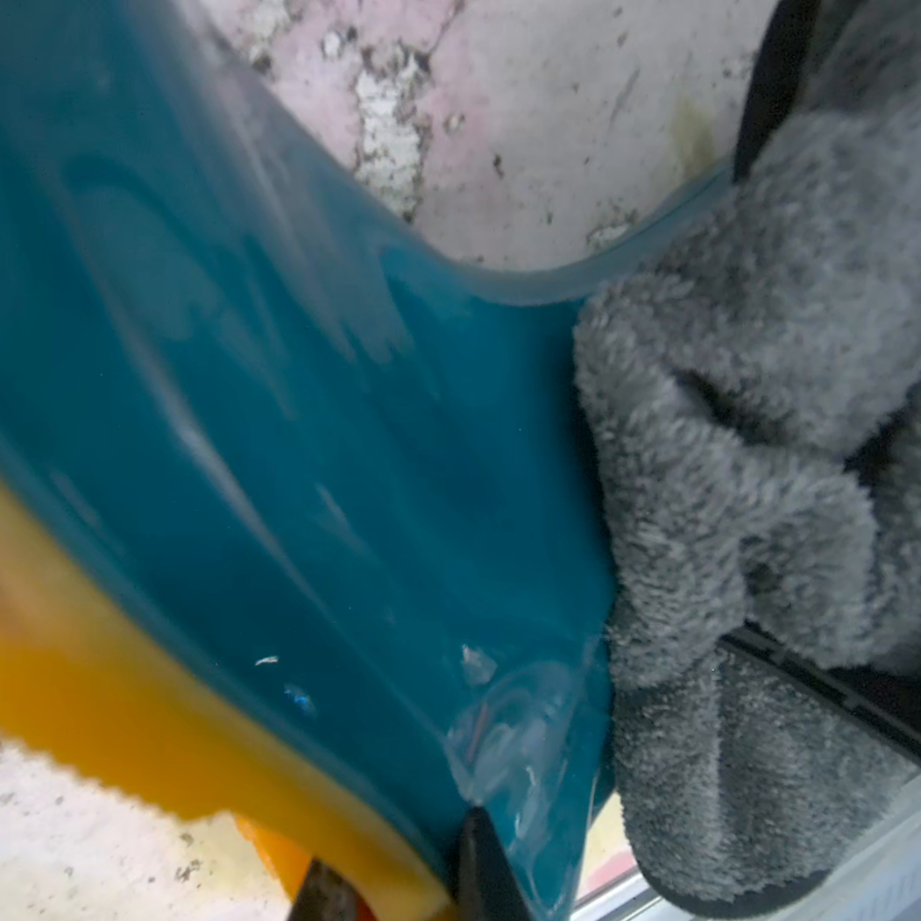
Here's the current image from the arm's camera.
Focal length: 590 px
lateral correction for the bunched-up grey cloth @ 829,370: Right.
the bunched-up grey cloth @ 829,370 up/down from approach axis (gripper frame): 7 cm up.
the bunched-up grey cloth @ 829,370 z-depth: 8 cm.
